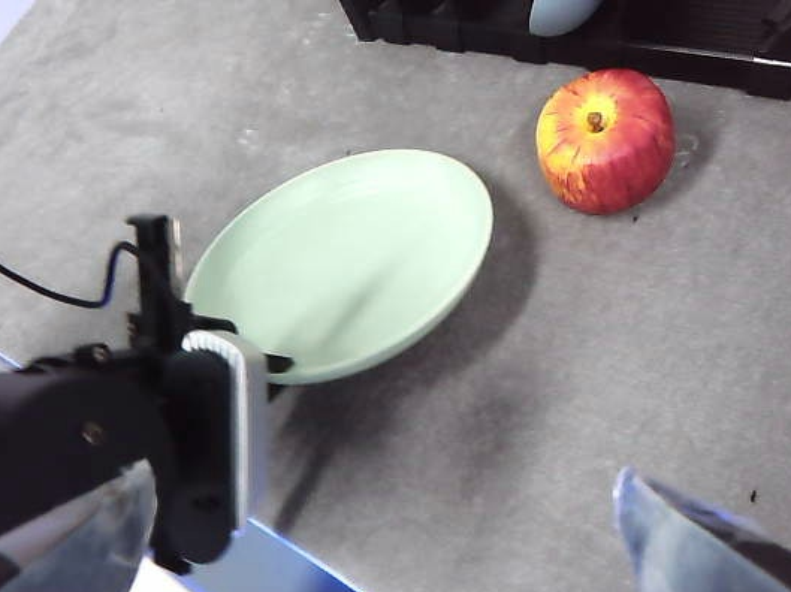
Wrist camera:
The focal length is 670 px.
the apple width (real) = 2.8 in
